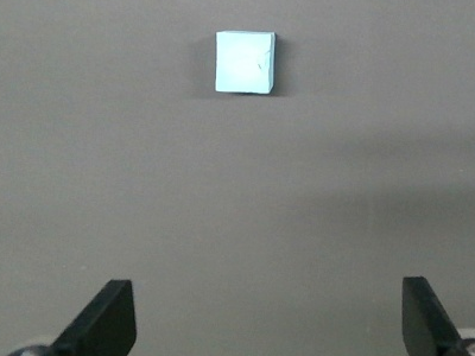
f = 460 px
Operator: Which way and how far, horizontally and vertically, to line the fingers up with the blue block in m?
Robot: left by 0.048, up by 0.119
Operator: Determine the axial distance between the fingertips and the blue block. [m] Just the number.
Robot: 0.329
